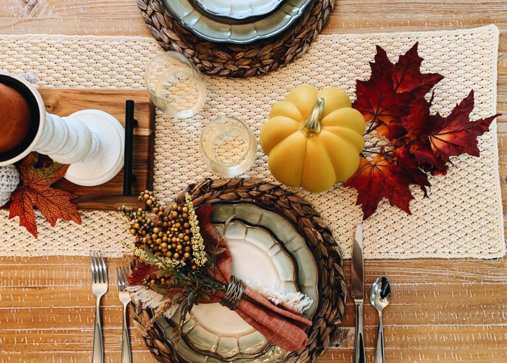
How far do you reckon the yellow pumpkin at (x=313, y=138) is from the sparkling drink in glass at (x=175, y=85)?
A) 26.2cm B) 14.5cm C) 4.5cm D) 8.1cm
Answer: A)
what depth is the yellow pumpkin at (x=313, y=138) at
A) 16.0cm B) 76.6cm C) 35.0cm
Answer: B)
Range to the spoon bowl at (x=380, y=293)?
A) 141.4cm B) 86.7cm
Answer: B)
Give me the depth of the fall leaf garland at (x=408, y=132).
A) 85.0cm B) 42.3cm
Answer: A)
